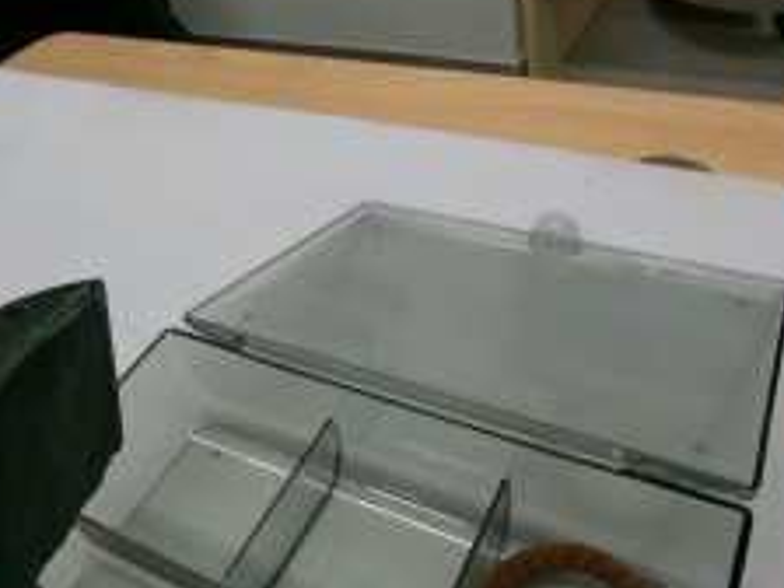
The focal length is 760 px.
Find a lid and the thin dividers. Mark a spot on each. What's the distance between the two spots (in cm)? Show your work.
Lid: pixel (502, 337), depth ~ 28.5 cm
Thin dividers: pixel (299, 509), depth ~ 23.2 cm
Gap across the image ~ 8.3 cm
Depth gap = 28.5 - 23.2 = 5.3 cm
Distance = sqrt(gap across the image**2 + depth gap**2) = sqrt(8.3**2 + 5.3**2) = 9.8 cm
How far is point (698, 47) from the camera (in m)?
1.623
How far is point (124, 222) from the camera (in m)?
0.388
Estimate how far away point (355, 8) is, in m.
1.609
